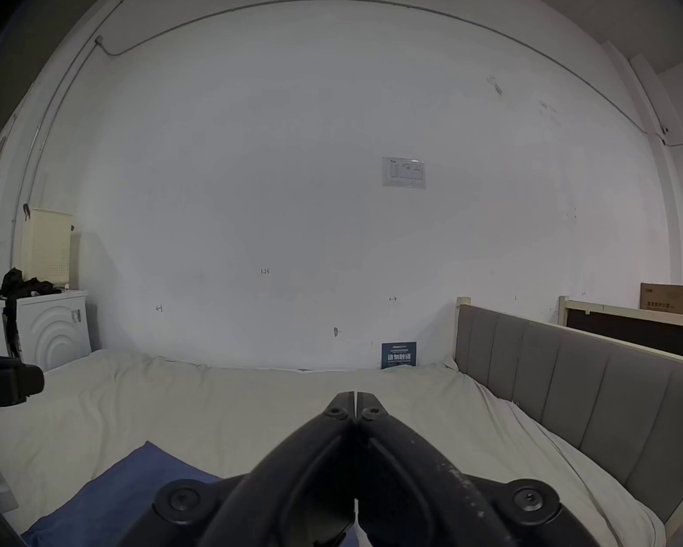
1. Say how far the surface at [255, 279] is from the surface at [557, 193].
~190.3 cm
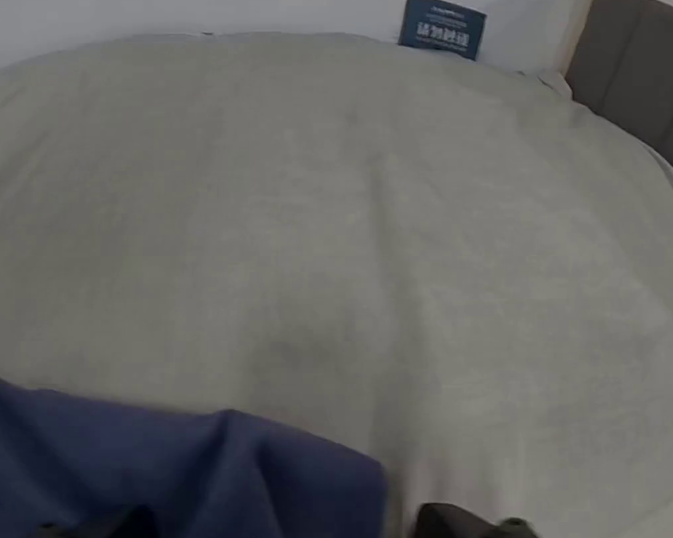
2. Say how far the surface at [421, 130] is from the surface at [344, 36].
~47.4 cm
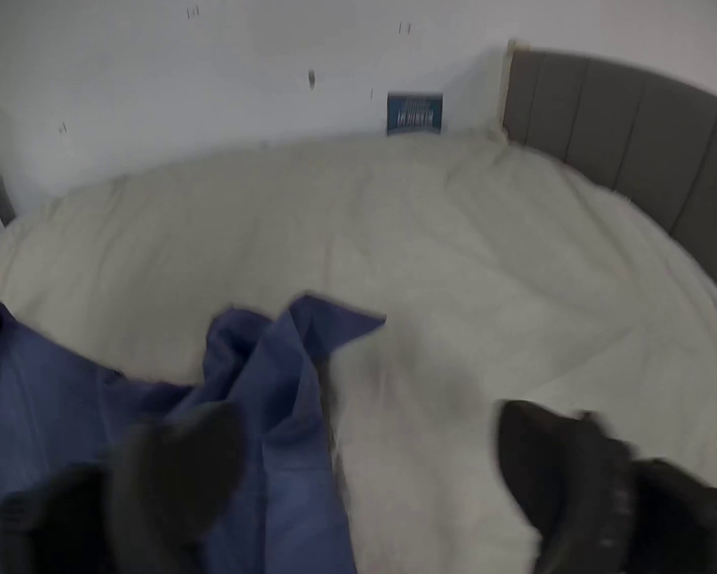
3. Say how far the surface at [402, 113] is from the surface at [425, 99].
~8.6 cm
